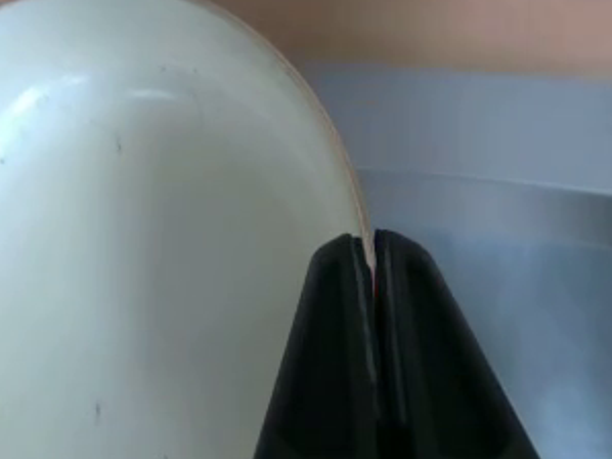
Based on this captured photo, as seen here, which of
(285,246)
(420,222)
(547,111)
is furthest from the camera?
(420,222)

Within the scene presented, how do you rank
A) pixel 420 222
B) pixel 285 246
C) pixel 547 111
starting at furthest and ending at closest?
pixel 420 222
pixel 547 111
pixel 285 246

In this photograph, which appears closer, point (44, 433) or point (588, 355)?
point (44, 433)

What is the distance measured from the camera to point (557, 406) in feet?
2.87

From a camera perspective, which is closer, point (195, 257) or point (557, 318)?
point (195, 257)

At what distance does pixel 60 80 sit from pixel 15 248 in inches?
1.81

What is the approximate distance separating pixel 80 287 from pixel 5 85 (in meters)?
0.06

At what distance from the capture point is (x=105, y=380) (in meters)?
0.17

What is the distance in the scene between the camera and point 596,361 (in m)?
0.87

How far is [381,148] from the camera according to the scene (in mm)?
564

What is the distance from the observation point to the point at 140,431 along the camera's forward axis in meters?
0.17

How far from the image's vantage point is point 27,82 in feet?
0.58

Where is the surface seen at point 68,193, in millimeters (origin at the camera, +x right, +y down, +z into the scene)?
(-62, -9, 179)

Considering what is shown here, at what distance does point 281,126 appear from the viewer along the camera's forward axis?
158 mm

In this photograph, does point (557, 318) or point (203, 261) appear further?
point (557, 318)

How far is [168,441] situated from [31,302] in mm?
53

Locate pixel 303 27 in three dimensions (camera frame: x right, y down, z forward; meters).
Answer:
(0.000, -0.056, 0.191)

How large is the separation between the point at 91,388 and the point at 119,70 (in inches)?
3.21

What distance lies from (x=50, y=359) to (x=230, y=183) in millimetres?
68

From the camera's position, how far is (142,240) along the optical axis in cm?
17.4

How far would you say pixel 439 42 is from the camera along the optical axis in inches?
7.09

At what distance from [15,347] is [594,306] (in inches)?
33.02

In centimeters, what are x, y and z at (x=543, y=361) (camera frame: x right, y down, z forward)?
(32.1, 17.8, 88.5)
